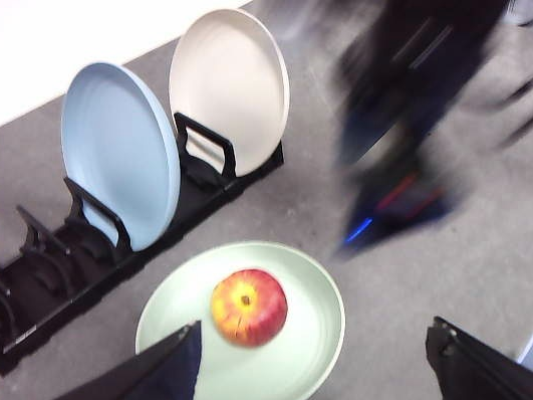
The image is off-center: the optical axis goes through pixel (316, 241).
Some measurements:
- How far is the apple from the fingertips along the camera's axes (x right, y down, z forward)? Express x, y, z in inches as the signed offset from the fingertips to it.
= [-2.5, 1.0, 11.6]
